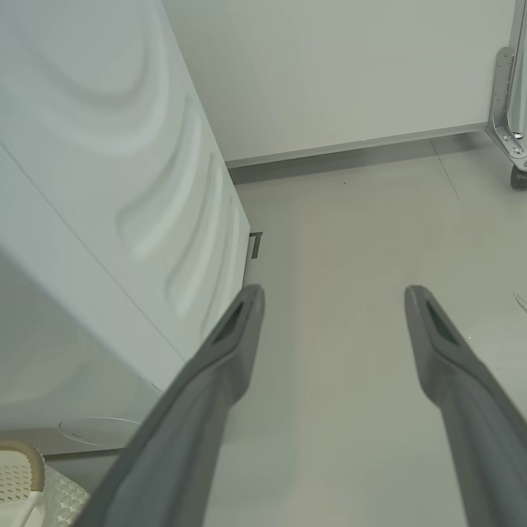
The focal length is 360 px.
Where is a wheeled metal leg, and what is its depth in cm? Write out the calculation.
Location: (497, 129)
Edge pixels: (496, 68), (521, 188)
Size in pixels = sqrt((521 - 496)^2 + (188 - 68)^2) = 123 px
Physical size ≈ 25.7 cm
Distance = focal length * physical size / size in pixels = 360 * 25.7 / 123 = 75.2 cm
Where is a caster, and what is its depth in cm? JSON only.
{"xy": [522, 178], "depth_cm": 73.5}
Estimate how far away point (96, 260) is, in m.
0.292
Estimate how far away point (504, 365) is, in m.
0.515
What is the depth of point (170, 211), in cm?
43.4
